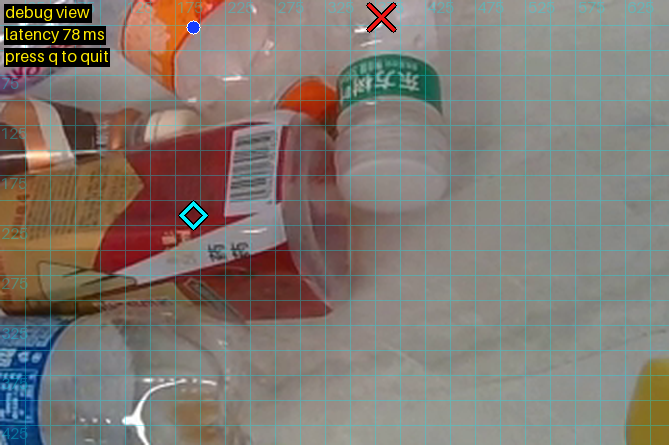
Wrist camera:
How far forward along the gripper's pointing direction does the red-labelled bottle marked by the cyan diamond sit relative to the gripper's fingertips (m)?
0.159 m

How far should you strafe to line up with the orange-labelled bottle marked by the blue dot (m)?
left 0.015 m

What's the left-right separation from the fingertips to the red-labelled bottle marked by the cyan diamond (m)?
left 0.012 m

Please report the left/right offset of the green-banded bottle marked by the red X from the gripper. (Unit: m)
right 0.060 m

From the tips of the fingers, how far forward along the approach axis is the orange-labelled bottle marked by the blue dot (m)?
0.259 m

